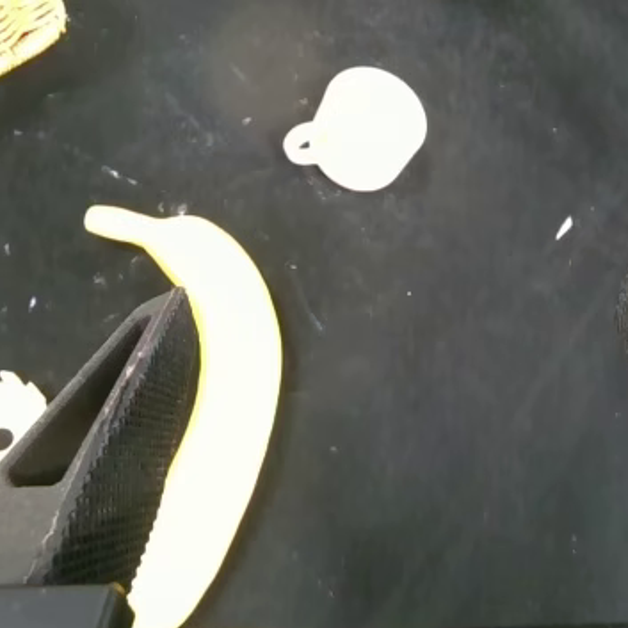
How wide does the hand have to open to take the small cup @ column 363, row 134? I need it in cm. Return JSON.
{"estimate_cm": 5.4}
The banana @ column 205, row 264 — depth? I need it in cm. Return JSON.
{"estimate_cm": 25.0}
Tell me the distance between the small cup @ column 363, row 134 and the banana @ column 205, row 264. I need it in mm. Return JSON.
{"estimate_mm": 105}
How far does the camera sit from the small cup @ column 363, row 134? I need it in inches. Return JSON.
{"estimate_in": 11.3}
